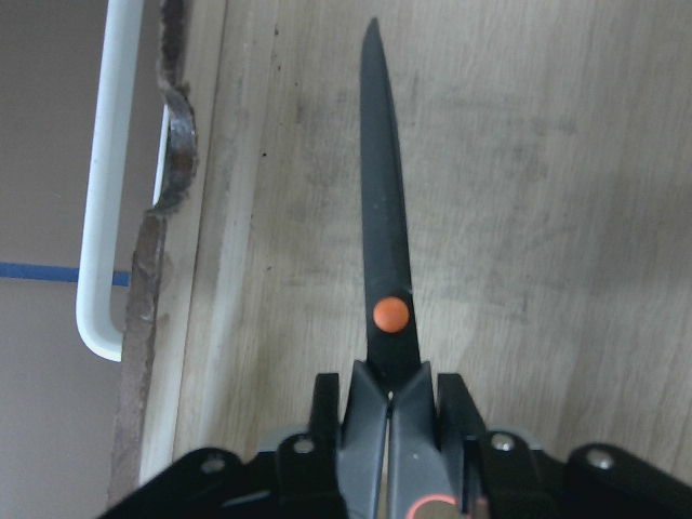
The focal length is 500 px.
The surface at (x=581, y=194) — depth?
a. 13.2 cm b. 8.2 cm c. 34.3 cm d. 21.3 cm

d.

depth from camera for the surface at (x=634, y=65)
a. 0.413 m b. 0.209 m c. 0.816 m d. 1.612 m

b.

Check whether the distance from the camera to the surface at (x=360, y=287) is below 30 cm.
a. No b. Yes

b.

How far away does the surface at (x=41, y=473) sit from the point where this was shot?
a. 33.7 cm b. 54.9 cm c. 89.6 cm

a.

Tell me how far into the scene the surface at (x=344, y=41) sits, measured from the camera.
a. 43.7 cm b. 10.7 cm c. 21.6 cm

c.

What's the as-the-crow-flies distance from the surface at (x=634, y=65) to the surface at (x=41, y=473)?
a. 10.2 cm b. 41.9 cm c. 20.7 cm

b.

